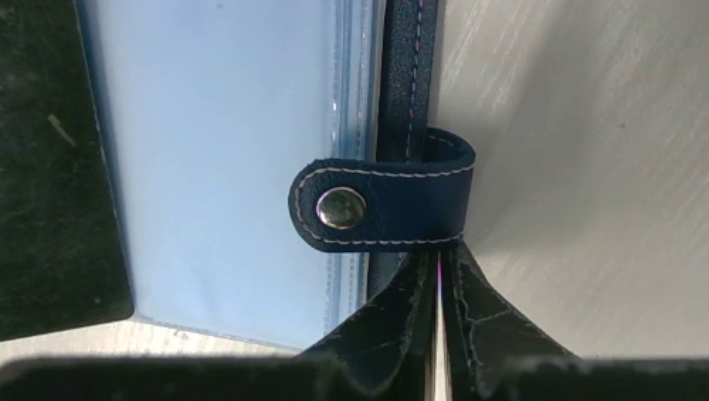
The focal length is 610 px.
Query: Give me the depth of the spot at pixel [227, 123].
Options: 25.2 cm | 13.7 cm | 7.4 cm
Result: 13.7 cm
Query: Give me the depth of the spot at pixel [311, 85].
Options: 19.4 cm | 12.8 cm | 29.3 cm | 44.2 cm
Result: 12.8 cm
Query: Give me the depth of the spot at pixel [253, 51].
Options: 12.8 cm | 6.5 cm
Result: 12.8 cm
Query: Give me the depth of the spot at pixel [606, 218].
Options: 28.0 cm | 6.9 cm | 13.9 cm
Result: 13.9 cm
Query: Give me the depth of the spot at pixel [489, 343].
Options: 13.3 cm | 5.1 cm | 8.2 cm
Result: 8.2 cm
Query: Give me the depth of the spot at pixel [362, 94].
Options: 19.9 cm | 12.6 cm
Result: 12.6 cm
